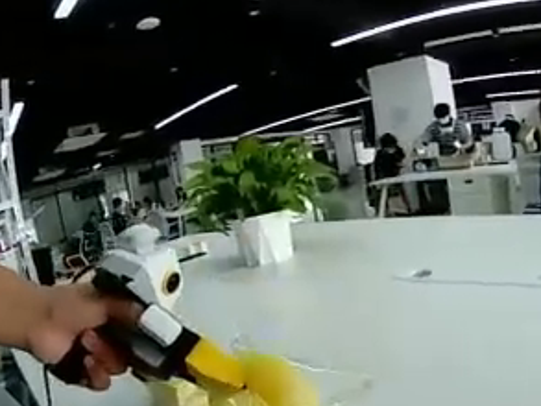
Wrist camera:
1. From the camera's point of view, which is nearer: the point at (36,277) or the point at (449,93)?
The point at (36,277)
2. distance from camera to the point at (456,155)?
About 3.7 metres
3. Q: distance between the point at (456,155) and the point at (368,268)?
About 3.4 metres
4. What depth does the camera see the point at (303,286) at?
About 0.7 metres
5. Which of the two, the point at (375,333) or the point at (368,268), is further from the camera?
The point at (368,268)
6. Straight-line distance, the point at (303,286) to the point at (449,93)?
About 5.6 metres
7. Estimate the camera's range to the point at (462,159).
About 3.7 metres
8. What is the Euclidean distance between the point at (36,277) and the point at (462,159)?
About 3.8 metres
